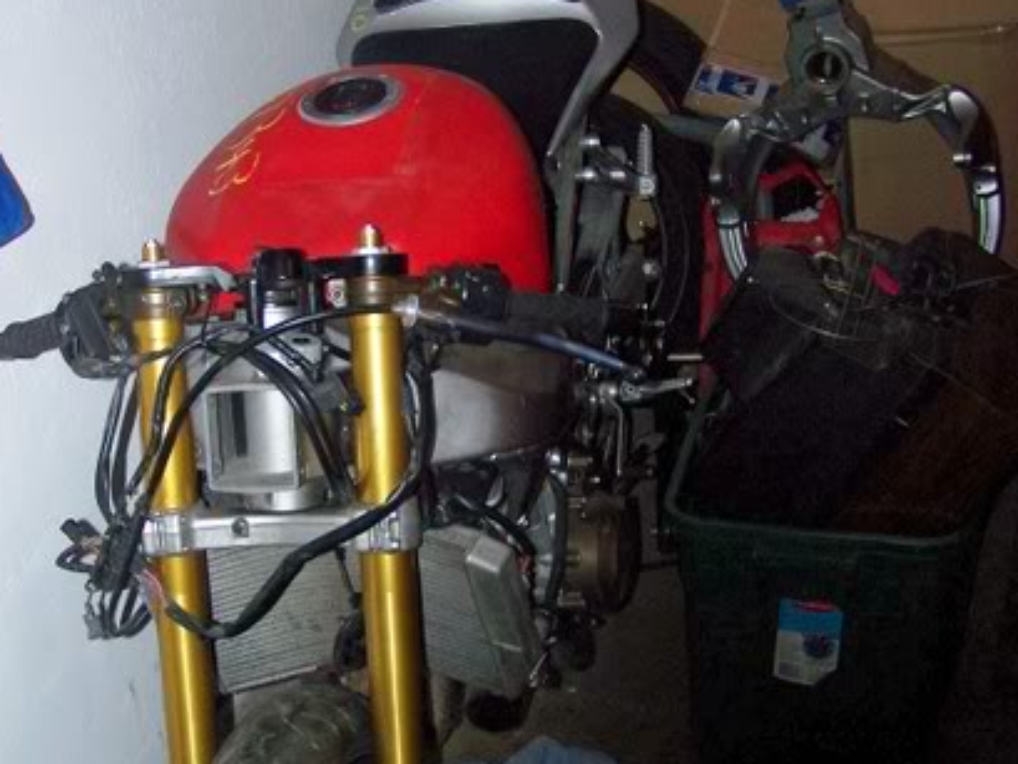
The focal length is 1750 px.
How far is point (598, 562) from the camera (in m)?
2.124
